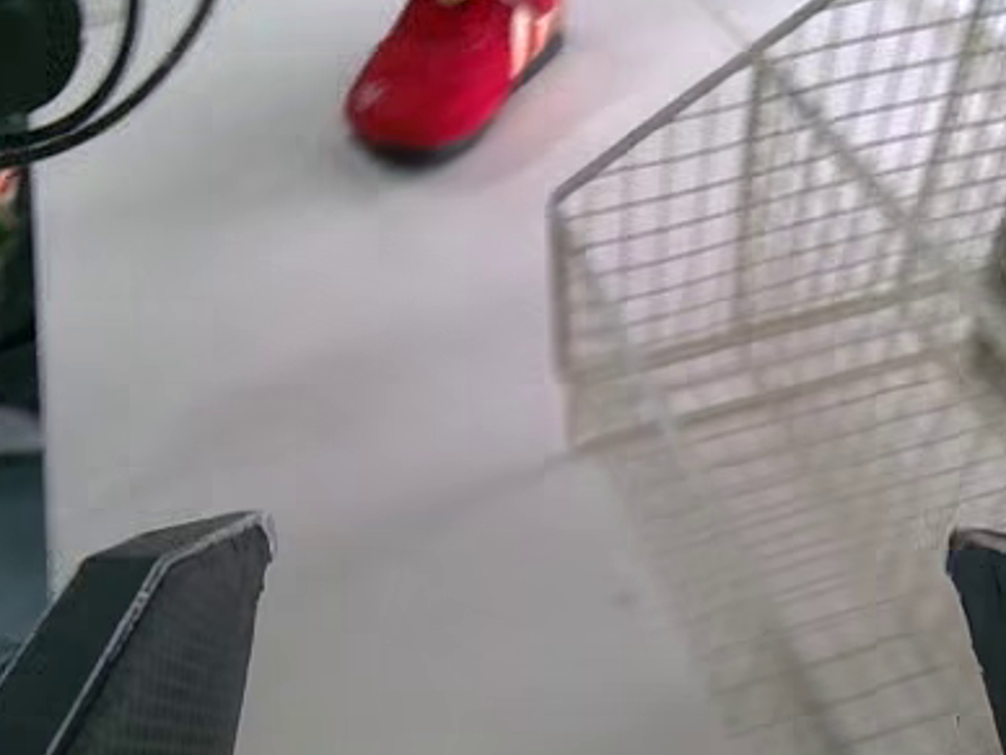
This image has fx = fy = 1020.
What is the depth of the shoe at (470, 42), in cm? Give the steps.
Real size: about 7.2 cm
Endpoints: (407, 3), (528, 79)
Size in the image = sqrt((528 - 407)^2 + (79 - 3)^2) = 143 px
Distance = focal length * real size / size in the image = 1020 * 7.2 / 143 = 51.4 cm
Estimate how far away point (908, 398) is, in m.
0.402
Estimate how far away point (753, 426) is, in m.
0.398
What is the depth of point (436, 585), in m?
0.358
